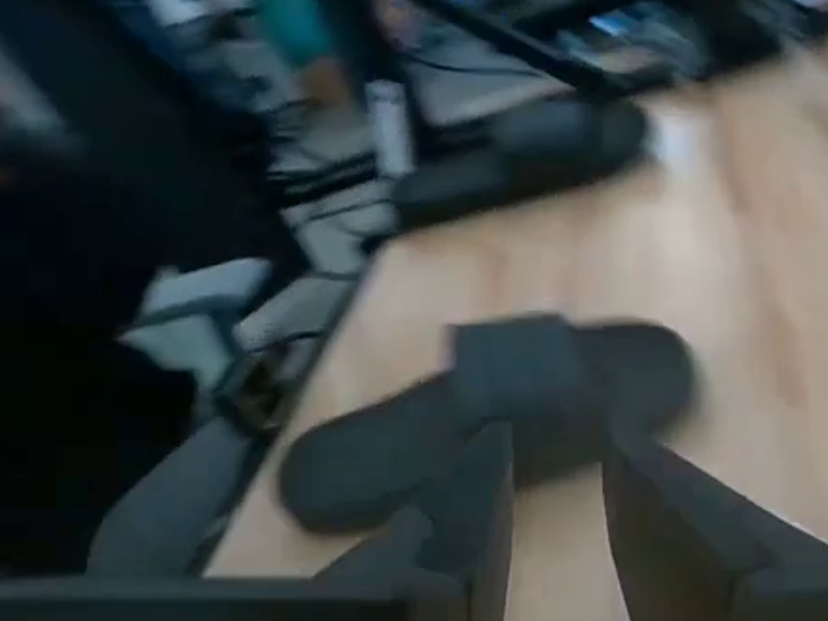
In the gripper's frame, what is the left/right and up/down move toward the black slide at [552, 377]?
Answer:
right: 11 millimetres, down: 67 millimetres
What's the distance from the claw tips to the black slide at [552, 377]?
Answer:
188 millimetres
